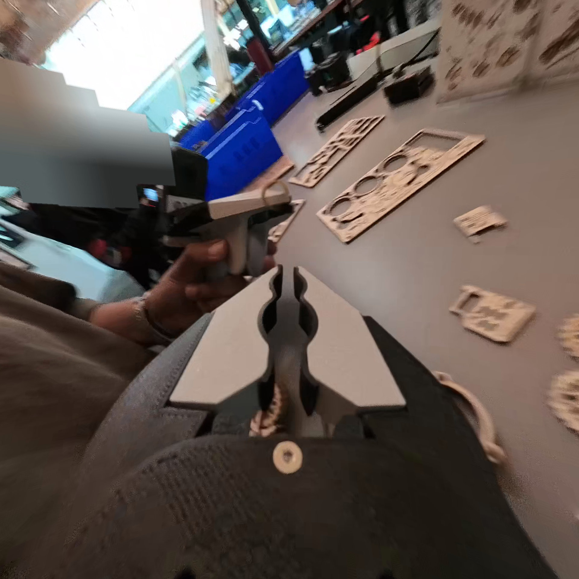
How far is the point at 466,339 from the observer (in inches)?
6.13

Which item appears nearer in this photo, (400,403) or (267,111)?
(400,403)

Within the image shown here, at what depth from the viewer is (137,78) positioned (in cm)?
464.4

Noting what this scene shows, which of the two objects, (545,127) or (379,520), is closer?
(379,520)

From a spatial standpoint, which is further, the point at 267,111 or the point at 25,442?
the point at 267,111

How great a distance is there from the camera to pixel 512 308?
149 mm

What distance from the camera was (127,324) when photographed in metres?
0.283

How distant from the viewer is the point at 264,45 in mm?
1383

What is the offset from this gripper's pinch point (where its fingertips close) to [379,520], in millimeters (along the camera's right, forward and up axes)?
(15, -111, -54)

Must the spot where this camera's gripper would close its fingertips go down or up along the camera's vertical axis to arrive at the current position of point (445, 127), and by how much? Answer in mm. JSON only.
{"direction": "up", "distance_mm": 178}

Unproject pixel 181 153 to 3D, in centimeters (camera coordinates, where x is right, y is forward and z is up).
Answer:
(-11.1, 25.2, 14.1)

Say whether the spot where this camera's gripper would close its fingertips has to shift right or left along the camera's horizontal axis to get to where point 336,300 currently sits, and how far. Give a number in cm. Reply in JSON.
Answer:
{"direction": "right", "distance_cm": 2.0}

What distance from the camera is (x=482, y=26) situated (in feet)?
0.813

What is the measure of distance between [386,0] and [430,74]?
200.7cm

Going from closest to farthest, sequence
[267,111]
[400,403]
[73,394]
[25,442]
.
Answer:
1. [400,403]
2. [25,442]
3. [73,394]
4. [267,111]

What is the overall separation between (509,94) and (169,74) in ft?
20.870

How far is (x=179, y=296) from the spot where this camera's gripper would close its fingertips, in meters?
0.145

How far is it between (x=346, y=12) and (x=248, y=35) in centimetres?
330.3

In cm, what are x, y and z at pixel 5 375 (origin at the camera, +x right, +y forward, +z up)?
(-20.0, 17.1, -6.1)

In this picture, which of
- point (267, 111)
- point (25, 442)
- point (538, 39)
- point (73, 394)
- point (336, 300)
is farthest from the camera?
point (267, 111)

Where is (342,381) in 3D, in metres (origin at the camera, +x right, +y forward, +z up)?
(0.015, 0.070, -0.026)

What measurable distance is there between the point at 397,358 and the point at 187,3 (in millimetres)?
6833

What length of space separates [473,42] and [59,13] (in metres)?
6.763

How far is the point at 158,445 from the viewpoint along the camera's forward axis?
0.181ft

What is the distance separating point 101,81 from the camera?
4513 millimetres

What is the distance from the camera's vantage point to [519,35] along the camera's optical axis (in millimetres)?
234

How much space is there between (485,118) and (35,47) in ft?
22.450
